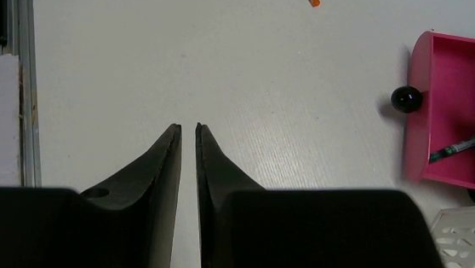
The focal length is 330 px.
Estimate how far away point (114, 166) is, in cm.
40.1
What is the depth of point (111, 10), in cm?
48.9
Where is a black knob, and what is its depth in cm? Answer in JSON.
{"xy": [408, 98], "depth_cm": 36.3}
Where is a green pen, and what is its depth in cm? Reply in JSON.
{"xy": [453, 149], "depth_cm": 35.4}
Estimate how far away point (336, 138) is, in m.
0.393
